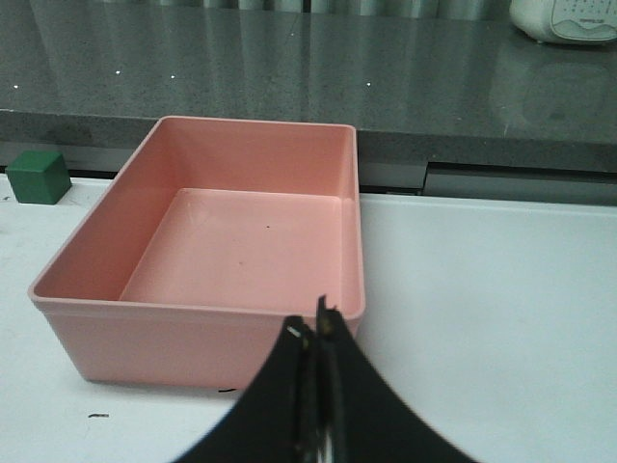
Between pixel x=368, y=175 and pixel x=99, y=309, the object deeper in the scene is pixel x=368, y=175.
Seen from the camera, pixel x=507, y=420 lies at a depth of 38 centimeters.
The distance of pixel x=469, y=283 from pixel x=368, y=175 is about 21 centimeters.
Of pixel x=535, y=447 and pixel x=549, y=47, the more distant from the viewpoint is pixel x=549, y=47.
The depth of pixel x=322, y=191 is 63 centimeters.
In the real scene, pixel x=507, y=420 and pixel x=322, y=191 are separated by 34 centimeters, point to point.
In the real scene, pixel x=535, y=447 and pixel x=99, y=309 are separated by 34 centimeters, point to point.
